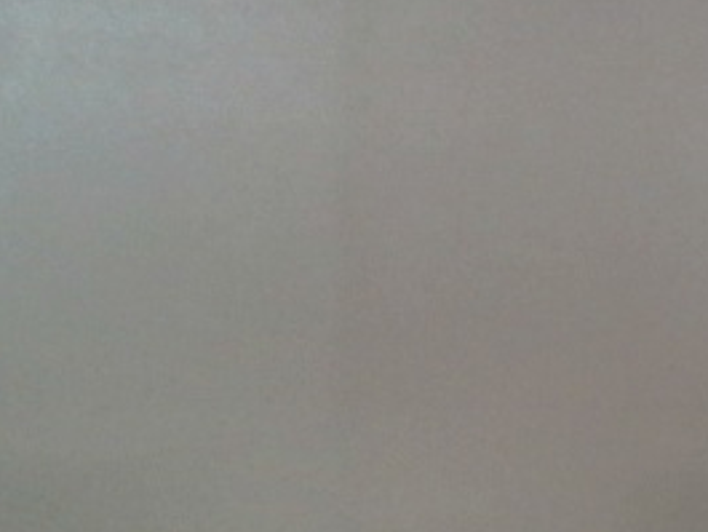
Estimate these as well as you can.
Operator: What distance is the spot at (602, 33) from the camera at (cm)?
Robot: 54.7 centimetres
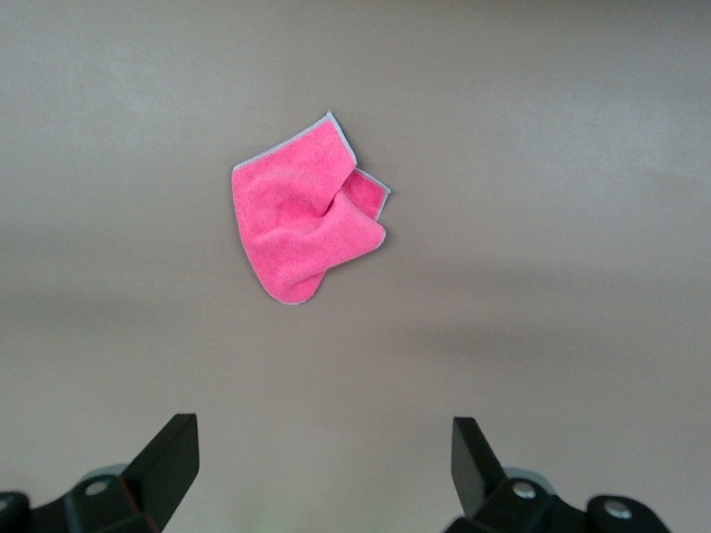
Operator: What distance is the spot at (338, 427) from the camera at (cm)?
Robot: 61.3 centimetres
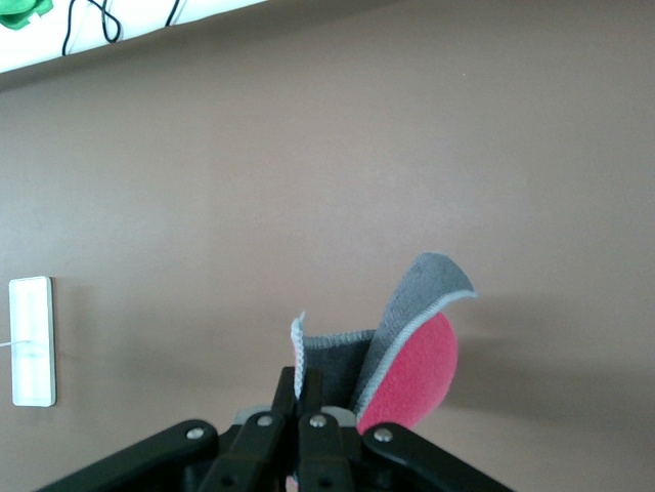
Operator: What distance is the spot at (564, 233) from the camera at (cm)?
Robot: 44.6 centimetres
